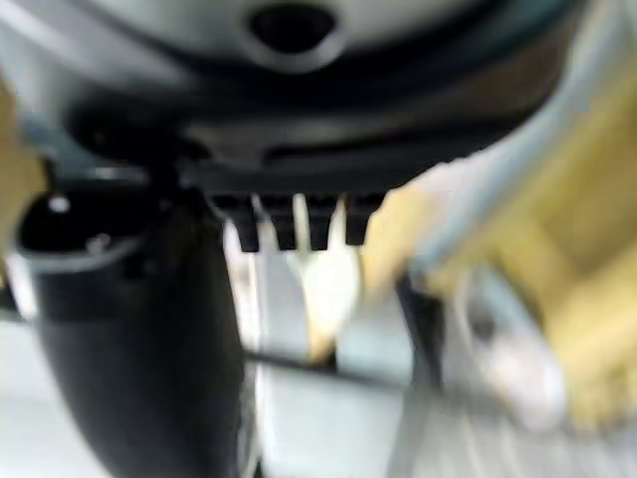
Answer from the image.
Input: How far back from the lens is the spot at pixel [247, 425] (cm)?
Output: 12.9 centimetres
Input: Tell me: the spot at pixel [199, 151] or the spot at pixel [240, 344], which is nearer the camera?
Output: the spot at pixel [199, 151]
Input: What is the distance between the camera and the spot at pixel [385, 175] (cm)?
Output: 6.6 centimetres
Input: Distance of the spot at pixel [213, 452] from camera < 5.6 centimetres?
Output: nope
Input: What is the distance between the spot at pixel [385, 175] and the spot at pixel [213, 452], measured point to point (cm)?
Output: 8.8 centimetres
